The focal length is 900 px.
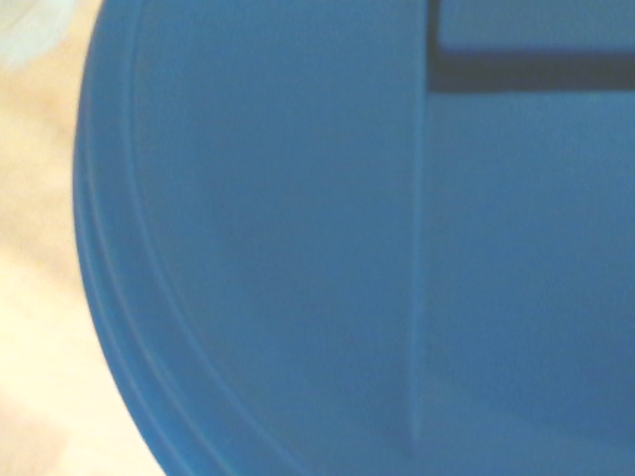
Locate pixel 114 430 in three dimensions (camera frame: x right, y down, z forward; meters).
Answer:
(-0.100, 0.096, 0.453)

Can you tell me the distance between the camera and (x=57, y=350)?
0.450 metres

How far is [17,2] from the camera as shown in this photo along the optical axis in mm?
437

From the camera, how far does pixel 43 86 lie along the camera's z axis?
1.450ft

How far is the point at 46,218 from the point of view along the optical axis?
44.7 cm

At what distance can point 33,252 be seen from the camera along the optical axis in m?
0.447

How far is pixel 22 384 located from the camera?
1.476 feet

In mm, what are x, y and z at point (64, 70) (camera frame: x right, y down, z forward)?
(-122, -81, 442)

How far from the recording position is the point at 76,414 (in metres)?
0.452

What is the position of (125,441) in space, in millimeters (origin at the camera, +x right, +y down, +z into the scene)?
(-95, 101, 454)

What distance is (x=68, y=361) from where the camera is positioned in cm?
45.0

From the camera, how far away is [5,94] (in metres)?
0.441
